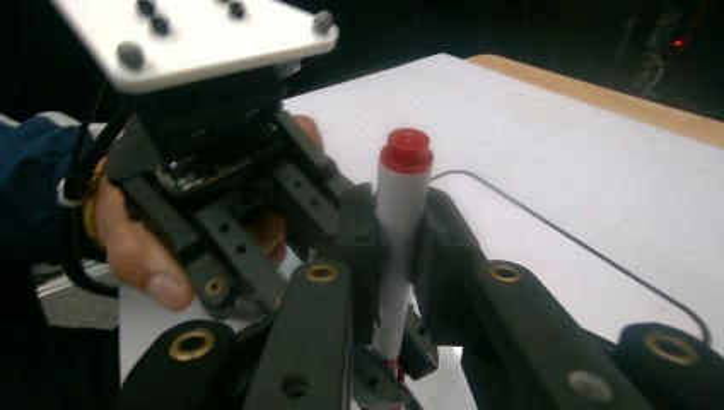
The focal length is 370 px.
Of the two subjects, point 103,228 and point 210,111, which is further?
point 103,228

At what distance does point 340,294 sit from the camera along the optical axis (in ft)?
0.214

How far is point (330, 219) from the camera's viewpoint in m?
0.139

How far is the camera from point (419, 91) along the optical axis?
19.20 inches

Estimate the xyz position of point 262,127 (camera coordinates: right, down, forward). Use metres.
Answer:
(-0.039, -0.030, 0.144)

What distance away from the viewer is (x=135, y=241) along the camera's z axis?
138 millimetres

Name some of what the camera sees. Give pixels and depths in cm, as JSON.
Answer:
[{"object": "white barrel", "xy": [402, 200], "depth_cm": 8.4}, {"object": "red end plug", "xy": [407, 152], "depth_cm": 7.8}]

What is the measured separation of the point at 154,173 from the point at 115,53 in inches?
1.99

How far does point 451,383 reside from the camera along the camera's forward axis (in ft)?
0.611

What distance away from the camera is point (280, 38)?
4.20 inches

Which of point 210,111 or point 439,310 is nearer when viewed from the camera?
point 439,310

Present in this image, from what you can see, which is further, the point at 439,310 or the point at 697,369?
the point at 439,310

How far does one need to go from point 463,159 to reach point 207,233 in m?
0.277

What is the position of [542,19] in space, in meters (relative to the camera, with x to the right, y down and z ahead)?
(0.638, -0.653, 1.300)

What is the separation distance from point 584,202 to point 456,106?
0.200m

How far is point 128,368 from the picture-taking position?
8.39 inches

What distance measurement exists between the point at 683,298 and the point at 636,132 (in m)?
0.212

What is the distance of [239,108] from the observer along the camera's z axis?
0.409 feet
